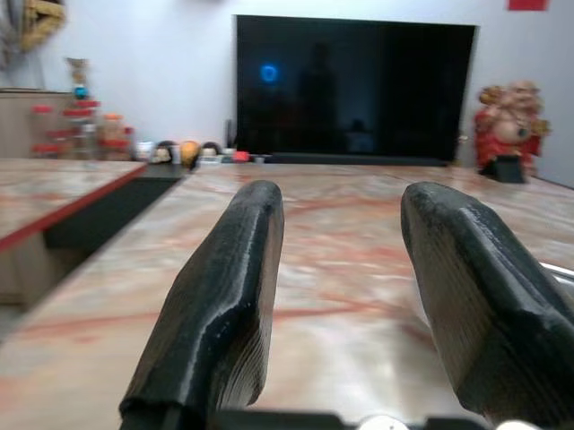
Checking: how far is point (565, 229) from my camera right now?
approx. 0.529 metres
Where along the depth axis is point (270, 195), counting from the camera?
approx. 0.085 metres
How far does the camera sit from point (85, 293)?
approx. 0.322 metres
